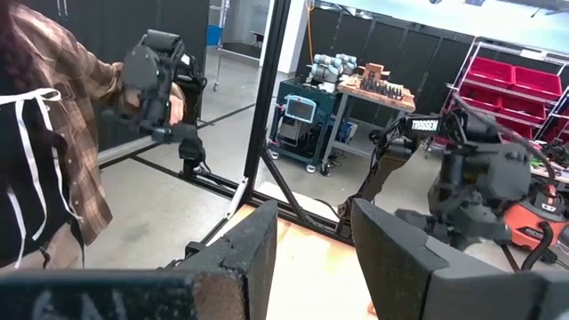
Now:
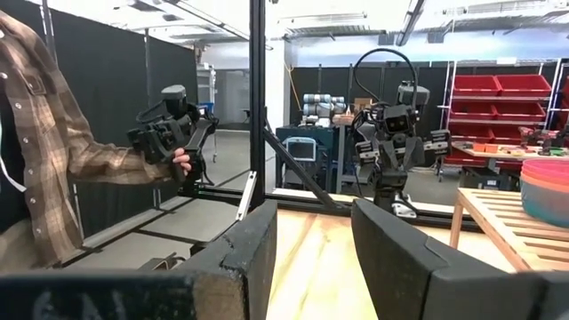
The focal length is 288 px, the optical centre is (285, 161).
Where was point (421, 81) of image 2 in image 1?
[440, 54]
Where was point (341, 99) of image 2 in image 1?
[353, 59]
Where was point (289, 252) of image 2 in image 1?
hidden
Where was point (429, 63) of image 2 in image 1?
[455, 35]
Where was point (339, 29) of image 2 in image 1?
out of view
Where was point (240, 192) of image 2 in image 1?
[231, 184]
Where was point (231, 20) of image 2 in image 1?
out of view
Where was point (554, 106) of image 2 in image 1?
[557, 111]
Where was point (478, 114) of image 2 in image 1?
[483, 103]
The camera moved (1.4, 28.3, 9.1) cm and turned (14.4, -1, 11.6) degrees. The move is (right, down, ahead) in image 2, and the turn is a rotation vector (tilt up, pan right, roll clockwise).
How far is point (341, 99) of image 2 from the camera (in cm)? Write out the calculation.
Match in image 1: (353, 59)
Lens distortion: small
Without the rotation = (353, 59) rotated by (-14.4, 1, -11.6) degrees = (340, 123)
Disparity in y = 123 - 99 = 24 px
Pixels from centre = 123 - 161 = -38 px
Depth = (focal length · move down - pixels from centre · move ahead) / disparity = (288 · 28.3 - (-38) · 9.1) / 24 = (8150.4 - (-345.8)) / 24 = 8496.2 / 24 = 354.0 cm
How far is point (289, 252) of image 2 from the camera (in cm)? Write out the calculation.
Match in image 1: hidden, so can't triangulate
Depth by eye ≈ 58.3 cm
